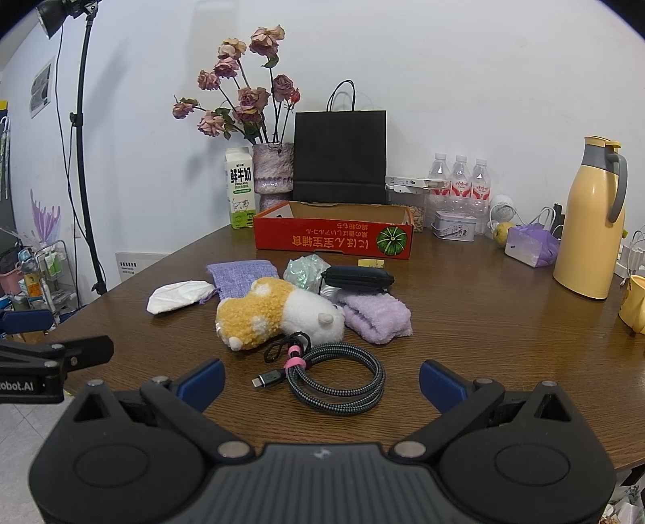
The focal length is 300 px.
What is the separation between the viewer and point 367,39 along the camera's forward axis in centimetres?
65.7

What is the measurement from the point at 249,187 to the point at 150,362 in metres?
0.63

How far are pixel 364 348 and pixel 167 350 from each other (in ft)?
0.74

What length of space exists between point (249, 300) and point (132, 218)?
116.7cm

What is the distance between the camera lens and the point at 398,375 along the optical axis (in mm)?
279

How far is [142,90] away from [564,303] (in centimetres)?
151.1

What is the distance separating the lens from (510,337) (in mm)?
324

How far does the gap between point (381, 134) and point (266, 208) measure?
38.9 cm

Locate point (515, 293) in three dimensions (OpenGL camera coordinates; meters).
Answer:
(0.329, -0.004, -0.438)

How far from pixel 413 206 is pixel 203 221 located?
0.75 m

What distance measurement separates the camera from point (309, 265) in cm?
40.8

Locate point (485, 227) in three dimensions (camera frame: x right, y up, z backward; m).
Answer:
(0.483, 0.190, -0.785)

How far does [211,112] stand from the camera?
0.65m

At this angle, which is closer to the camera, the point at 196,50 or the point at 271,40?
the point at 271,40

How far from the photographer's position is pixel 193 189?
99.8 centimetres

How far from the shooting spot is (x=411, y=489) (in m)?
0.04

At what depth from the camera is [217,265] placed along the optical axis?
447mm

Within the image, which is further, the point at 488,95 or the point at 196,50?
the point at 196,50

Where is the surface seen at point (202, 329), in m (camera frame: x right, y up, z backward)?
(-0.153, -0.048, -0.355)

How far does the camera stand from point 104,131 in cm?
95.9

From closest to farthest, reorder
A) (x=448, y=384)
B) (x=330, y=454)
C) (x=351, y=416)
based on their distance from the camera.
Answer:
(x=330, y=454) < (x=448, y=384) < (x=351, y=416)

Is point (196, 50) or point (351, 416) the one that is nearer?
point (351, 416)

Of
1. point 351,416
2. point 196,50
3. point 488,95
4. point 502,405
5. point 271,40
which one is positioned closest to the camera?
point 502,405
